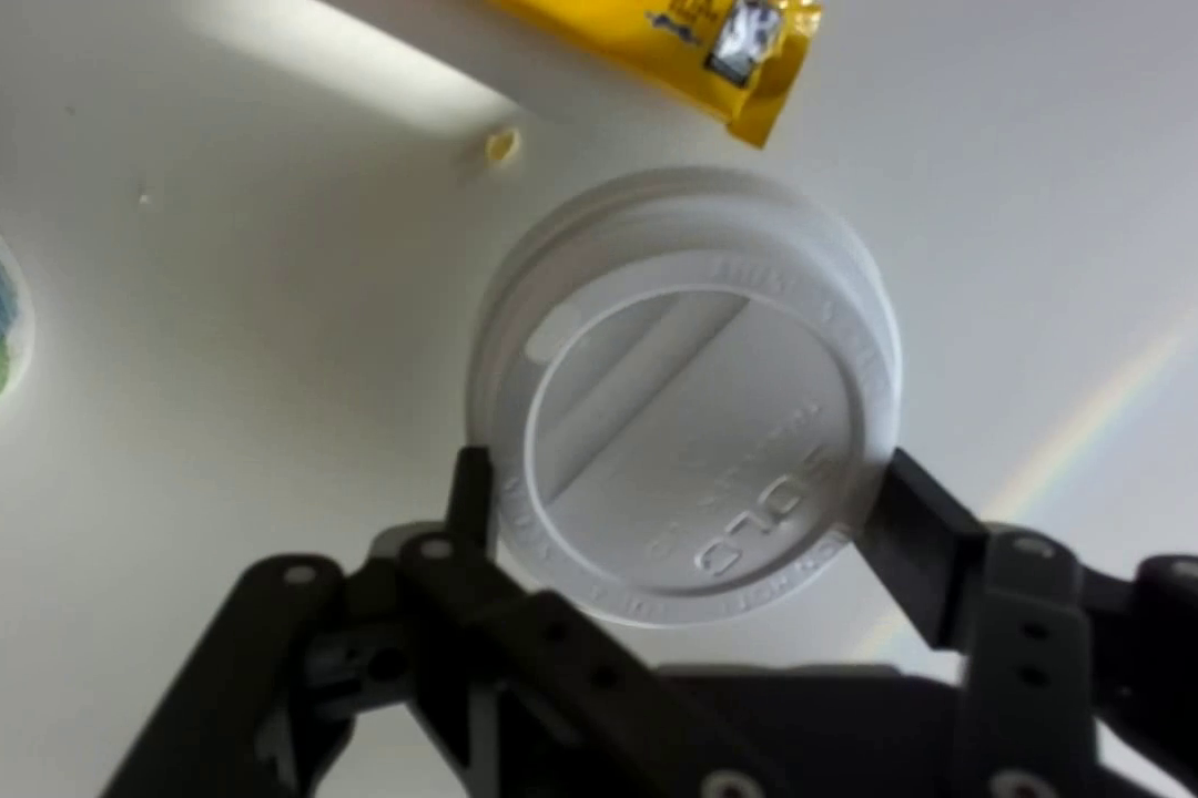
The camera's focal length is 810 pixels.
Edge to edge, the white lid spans 8.5 centimetres.
